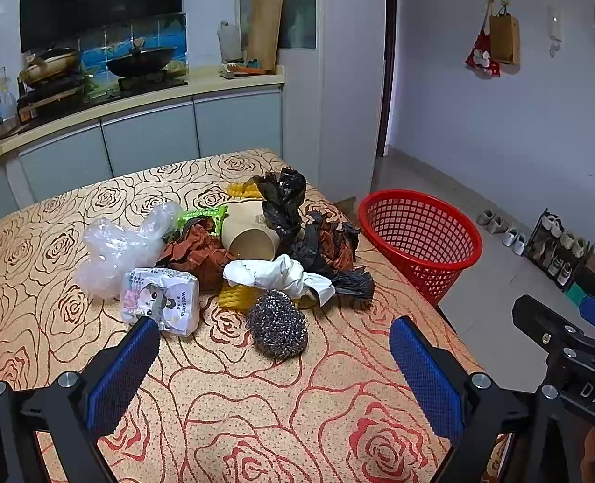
Question: Depth reading at the cardboard cup near 247,230, in inches?
Answer: 11.2

Question: Is the separation between the tissue packet near 160,302 and the camera under 6 inches? Answer yes or no.
Answer: no

Question: Which is closer to the camera if you compare the steel scourer near 276,325 and the yellow sponge near 236,294?
Answer: steel scourer

Question: Give me the depth of the crumpled white paper near 273,274. Measure in inches.
Answer: 9.2

Question: From where this photo was taken, how far away is the spot at pixel 499,146, in inches?
Answer: 60.6

Question: Tell me the distance between the camera and the spot at pixel 107,330. Measure in inches.
Answer: 9.1

Question: Please give distance of the tissue packet near 160,302 from the yellow sponge near 236,294. Measure in inches.
Answer: 2.8

